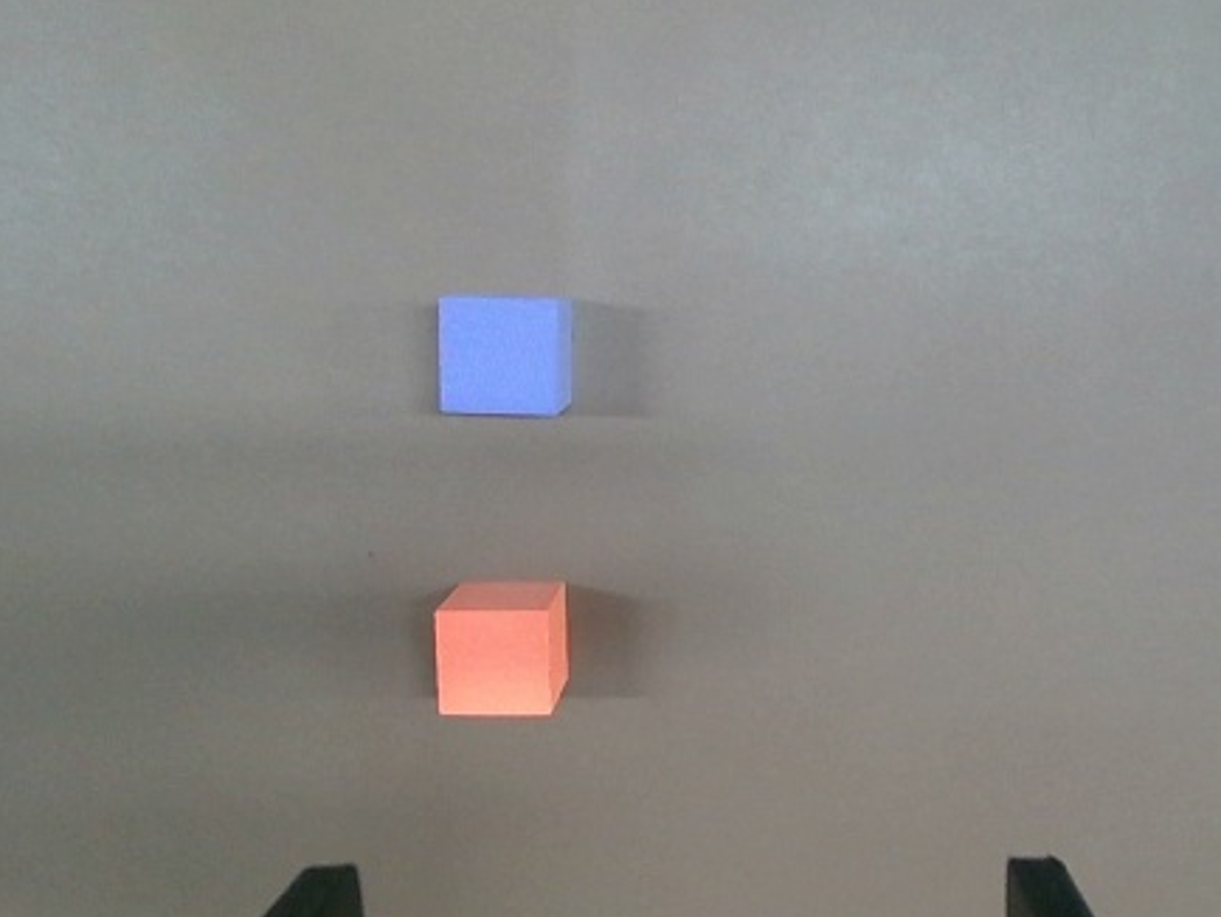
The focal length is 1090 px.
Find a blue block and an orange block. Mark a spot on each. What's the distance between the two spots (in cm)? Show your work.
Blue block: pixel (504, 350), depth ≈ 55.7 cm
Orange block: pixel (504, 631), depth ≈ 59.1 cm
Difference across the image ≈ 14.9 cm
Depth difference = 59.1 - 55.7 = 3.4 cm
Straight-line distance = √(difference across the image² + depth difference²) = √(14.9² + 3.4²) = 15.3 cm
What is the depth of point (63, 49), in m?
0.586
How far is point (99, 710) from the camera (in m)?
0.659
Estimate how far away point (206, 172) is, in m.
0.600
